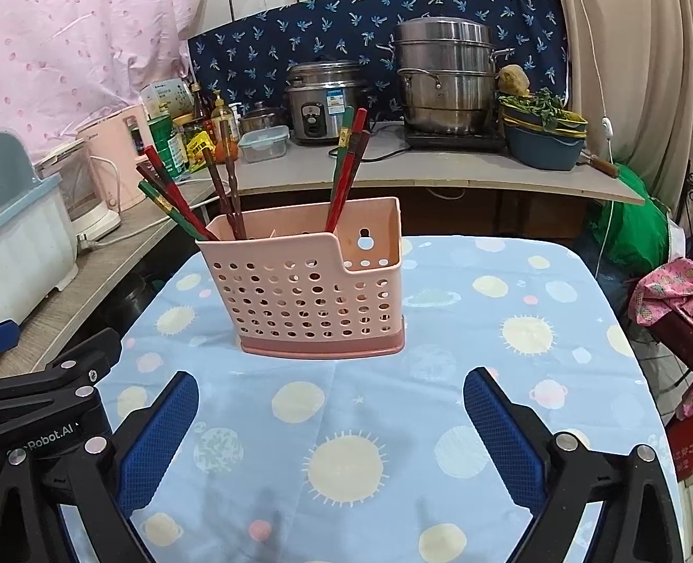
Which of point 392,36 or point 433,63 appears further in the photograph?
point 392,36

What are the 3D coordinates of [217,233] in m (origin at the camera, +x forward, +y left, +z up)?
(0.321, 0.134, 0.050)

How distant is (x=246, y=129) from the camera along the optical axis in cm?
106.2

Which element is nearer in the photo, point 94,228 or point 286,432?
point 286,432

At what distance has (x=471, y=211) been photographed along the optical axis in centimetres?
78.3

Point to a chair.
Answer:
(684, 341)

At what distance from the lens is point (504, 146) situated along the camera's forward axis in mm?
760

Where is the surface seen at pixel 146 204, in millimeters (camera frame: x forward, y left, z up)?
(674, 482, 189)

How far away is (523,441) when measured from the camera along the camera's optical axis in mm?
66

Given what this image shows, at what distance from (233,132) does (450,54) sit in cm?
76.2

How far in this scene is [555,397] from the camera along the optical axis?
0.26 meters

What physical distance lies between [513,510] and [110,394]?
0.44 m

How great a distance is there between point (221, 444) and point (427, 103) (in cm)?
85.1

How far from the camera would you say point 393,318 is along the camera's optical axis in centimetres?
31.4

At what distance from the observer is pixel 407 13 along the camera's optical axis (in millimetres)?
835

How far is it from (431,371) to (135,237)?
545mm

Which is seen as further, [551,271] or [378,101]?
[378,101]

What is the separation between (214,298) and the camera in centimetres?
45.2
